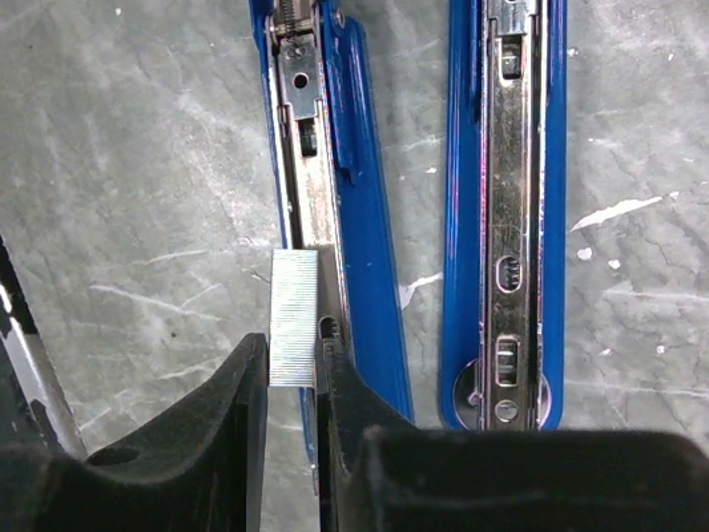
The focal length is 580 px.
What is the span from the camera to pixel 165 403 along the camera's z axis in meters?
0.21

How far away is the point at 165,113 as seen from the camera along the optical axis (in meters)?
0.20

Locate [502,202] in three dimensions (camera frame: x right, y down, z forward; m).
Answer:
(0.038, -0.016, 0.153)

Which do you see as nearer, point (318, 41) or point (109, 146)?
point (318, 41)

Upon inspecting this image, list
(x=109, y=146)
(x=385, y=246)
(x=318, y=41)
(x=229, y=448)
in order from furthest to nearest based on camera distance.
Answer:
(x=109, y=146)
(x=385, y=246)
(x=318, y=41)
(x=229, y=448)

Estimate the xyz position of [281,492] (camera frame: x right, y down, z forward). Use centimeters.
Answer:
(-2.7, 8.1, 20.4)

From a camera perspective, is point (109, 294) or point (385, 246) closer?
point (385, 246)

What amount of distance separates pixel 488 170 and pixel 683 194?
6.2 centimetres

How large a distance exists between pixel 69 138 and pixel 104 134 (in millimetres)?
15

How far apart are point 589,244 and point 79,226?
17.5 centimetres

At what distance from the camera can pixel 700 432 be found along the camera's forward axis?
17.7 centimetres

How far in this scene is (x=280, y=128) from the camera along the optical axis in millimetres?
162

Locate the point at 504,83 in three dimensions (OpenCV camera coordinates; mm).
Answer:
(38, -47, 151)

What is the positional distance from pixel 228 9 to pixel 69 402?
0.514ft

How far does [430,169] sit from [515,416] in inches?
3.05

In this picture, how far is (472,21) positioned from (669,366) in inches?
4.53

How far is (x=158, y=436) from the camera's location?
0.08 m

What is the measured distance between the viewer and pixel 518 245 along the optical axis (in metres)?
0.15

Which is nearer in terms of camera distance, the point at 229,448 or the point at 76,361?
the point at 229,448

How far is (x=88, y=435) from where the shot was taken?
217 mm

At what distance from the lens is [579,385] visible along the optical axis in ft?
0.60

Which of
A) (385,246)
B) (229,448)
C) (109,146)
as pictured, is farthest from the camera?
(109,146)

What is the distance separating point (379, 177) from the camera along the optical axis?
18.0cm
